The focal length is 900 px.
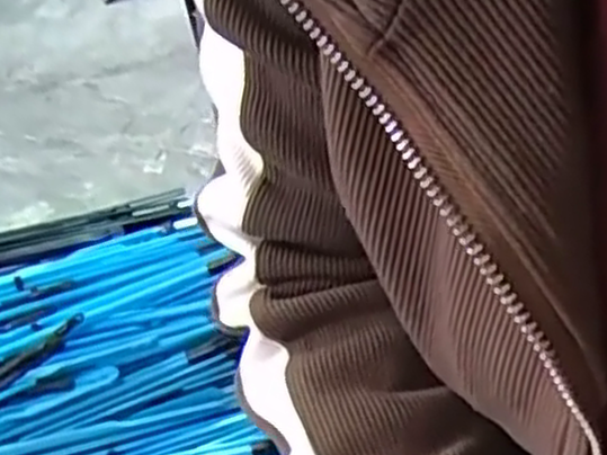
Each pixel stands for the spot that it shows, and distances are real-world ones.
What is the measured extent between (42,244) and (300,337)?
262 mm

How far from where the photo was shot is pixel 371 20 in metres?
0.190

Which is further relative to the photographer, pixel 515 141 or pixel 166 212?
pixel 166 212

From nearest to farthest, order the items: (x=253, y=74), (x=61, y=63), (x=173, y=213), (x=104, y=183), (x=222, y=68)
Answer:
(x=253, y=74) < (x=222, y=68) < (x=173, y=213) < (x=104, y=183) < (x=61, y=63)

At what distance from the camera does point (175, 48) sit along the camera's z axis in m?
0.829

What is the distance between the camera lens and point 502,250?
0.188 metres

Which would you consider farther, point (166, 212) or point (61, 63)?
point (61, 63)

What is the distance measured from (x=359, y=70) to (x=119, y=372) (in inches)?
10.09

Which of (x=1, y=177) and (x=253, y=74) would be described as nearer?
(x=253, y=74)

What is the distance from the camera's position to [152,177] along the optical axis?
0.661m

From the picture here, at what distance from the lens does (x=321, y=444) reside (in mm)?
293

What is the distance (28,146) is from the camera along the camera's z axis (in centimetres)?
71.3

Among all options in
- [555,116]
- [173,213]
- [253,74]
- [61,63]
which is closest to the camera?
[555,116]

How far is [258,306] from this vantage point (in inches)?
12.77

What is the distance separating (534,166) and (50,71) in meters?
0.713

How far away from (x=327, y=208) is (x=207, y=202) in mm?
64

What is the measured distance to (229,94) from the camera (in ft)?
1.075

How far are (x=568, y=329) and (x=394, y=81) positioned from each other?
6.4 cm

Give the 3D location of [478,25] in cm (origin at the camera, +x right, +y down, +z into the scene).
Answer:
(3.6, -4.1, 18.5)

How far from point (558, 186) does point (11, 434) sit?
0.961 ft

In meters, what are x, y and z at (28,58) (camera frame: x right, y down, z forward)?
(-0.266, -0.164, 0.866)

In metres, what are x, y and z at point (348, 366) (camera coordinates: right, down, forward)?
(0.015, 0.047, 0.305)

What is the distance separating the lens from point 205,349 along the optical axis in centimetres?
42.1
